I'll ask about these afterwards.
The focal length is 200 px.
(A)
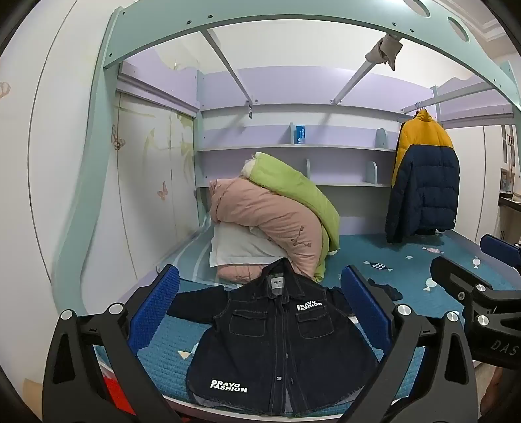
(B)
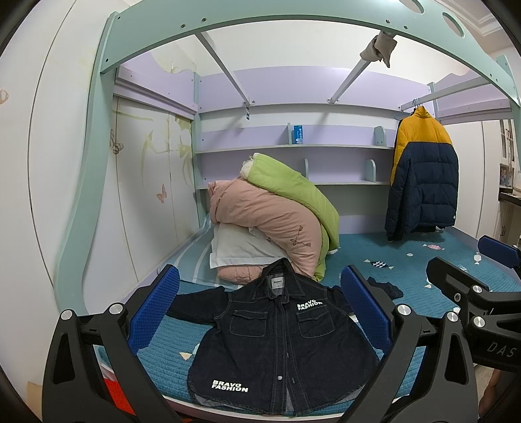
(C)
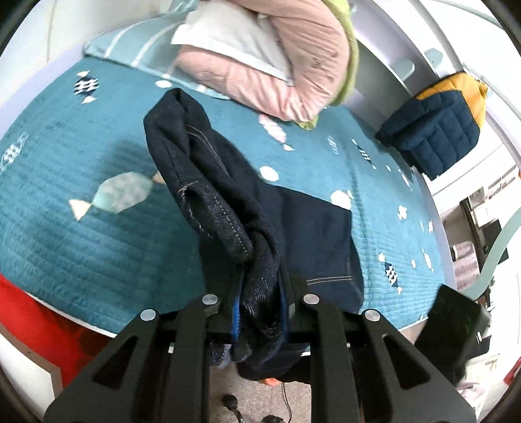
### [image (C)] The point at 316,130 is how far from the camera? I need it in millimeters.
669mm

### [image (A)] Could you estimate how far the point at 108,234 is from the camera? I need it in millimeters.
578mm

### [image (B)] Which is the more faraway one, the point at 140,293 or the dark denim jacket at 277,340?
the dark denim jacket at 277,340

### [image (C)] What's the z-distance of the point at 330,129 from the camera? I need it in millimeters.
744mm

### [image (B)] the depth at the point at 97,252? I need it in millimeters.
520mm

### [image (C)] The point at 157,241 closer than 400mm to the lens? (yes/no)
yes

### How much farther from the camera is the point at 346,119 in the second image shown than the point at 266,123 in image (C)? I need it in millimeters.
708mm

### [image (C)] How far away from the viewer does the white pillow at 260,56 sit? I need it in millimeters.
409mm

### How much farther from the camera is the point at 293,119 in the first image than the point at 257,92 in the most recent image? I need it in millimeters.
809mm

